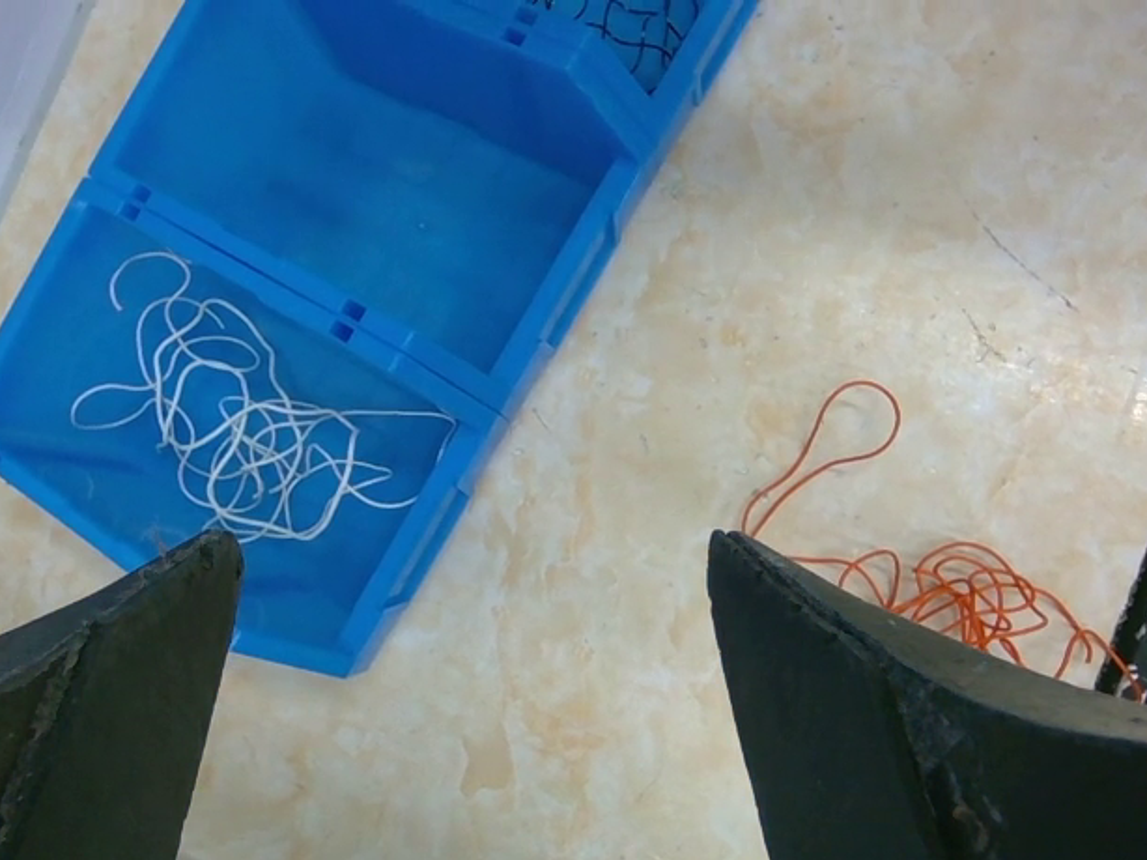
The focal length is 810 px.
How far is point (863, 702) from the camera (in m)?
0.090
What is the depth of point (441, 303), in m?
0.468
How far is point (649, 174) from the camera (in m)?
0.416
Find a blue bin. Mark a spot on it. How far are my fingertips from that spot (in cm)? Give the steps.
Where the fingertips would meet: pixel (470, 554), depth ≈ 14.9 cm
Blue bin: pixel (383, 157), depth ≈ 49.1 cm
Ahead = object depth - fingertip depth = 49.1 - 14.9 = 34.2 cm
Right of the fingertips ≈ -5.3 cm
Down from the fingertips ≈ -19.6 cm
Distance = √(ahead² + right² + down²) = √(34.2² + (-5.3)² + (-19.6)²) = 39.8 cm
